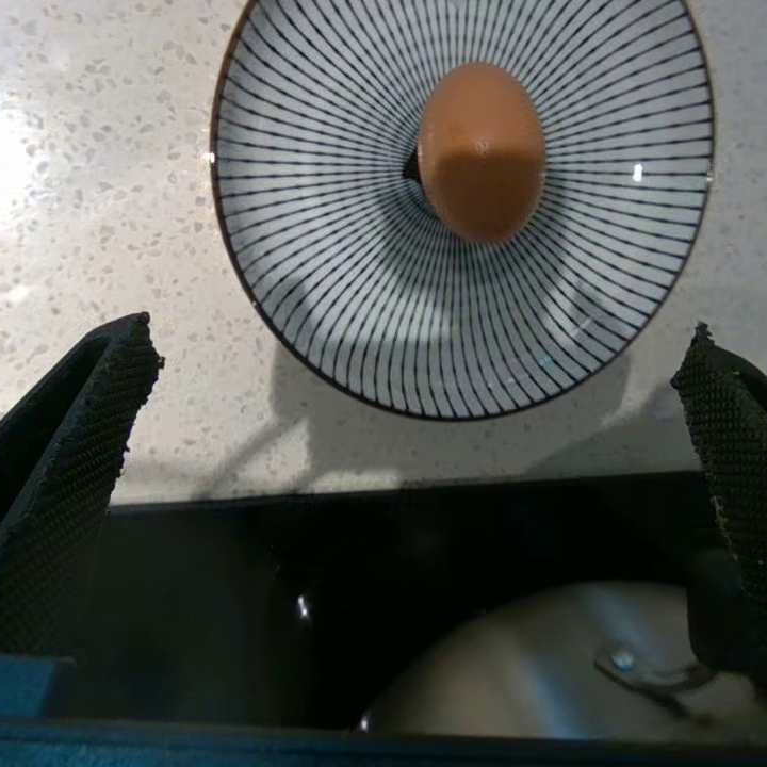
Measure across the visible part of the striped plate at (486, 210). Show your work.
Actual size ≈ 17.2 cm
Endpoints: (216, 210), (703, 210)
Apparent size = 703 - 216 = 487 px
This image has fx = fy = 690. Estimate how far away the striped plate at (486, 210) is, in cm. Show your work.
Depth = focal length * actual size / apparent size = 690 * 17.2 / 487 = 24.4 cm
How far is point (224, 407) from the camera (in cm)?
25.2
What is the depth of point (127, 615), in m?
0.26
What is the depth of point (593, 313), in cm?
26.0
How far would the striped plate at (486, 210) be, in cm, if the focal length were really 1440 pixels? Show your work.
Depth = focal length * actual size / apparent size = 1440 * 17.2 / 487 = 50.9 cm
